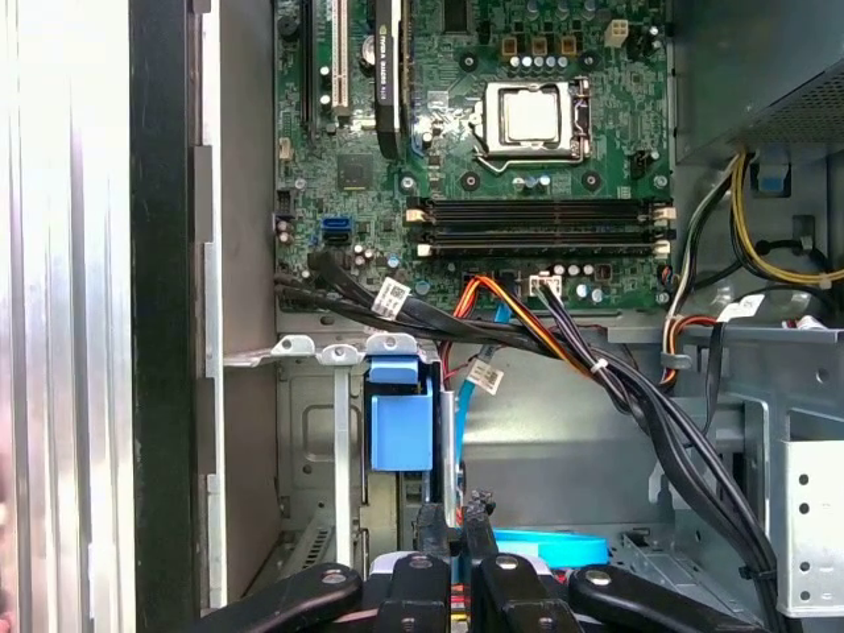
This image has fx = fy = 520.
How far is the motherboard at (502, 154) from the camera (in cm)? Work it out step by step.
True size ≈ 24.2 cm
Endpoints: (277, 154), (667, 154)
Size in pixels = 667 - 277 = 390 px
Distance from the camera = focal length × true size / size in pixels = 520 × 24.2 / 390 = 32.3 cm
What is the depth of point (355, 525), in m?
0.187
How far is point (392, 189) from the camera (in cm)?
32.1
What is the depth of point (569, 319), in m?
0.274
